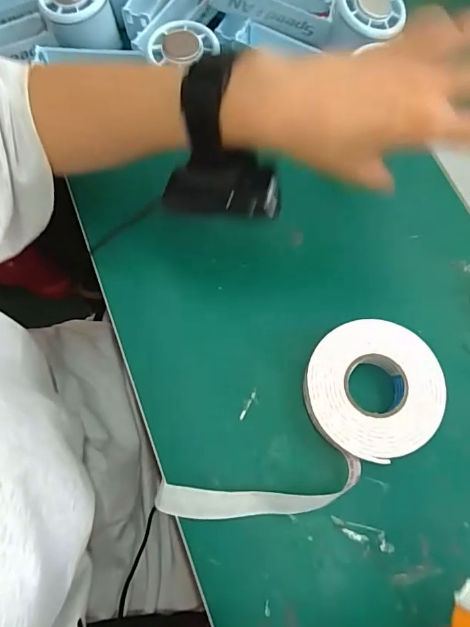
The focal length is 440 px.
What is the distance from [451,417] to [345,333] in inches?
3.86

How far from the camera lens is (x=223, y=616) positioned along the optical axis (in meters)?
0.275

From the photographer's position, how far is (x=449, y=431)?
0.312m

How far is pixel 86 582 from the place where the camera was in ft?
1.084

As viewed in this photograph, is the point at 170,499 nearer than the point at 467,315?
Yes

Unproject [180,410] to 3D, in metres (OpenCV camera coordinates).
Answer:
(-0.039, 0.069, 0.317)

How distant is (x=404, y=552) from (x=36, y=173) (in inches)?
13.60

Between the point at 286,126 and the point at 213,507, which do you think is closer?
the point at 286,126

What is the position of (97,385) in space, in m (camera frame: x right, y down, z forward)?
(-0.144, 0.075, 0.465)

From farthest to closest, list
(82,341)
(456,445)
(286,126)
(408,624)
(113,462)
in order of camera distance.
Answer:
1. (82,341)
2. (113,462)
3. (456,445)
4. (408,624)
5. (286,126)

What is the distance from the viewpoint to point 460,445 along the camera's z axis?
0.309 meters

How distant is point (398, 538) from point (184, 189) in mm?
263

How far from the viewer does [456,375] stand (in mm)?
325

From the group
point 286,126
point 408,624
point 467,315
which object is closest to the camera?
point 286,126

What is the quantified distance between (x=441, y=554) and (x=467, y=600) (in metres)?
0.098

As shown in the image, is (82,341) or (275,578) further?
(82,341)

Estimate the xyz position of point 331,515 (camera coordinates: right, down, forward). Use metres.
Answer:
(0.064, 0.134, 0.293)

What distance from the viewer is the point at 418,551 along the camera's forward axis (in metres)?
0.285

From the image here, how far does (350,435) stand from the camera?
29.1 centimetres

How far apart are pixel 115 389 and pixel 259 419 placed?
8.58 inches

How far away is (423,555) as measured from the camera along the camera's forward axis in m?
0.284

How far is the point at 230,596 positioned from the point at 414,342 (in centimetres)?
20.6

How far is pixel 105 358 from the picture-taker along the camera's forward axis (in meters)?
0.498
